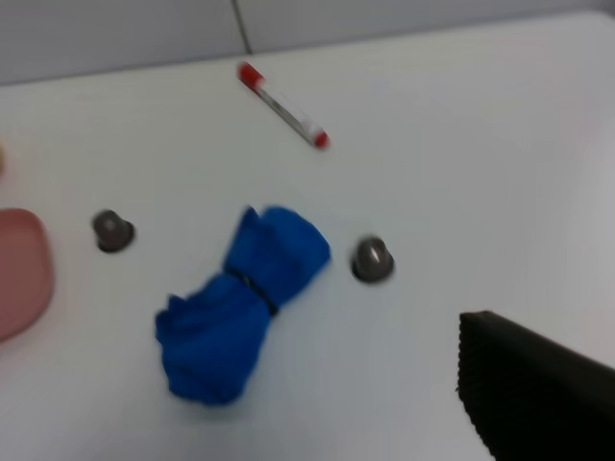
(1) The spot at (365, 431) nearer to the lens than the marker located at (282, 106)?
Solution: yes
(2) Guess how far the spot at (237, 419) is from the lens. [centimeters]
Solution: 42.7
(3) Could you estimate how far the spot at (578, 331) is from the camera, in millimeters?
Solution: 433
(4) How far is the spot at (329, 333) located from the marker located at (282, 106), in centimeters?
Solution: 26.1
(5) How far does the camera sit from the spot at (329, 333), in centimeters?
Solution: 46.2
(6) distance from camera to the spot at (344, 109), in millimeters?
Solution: 620
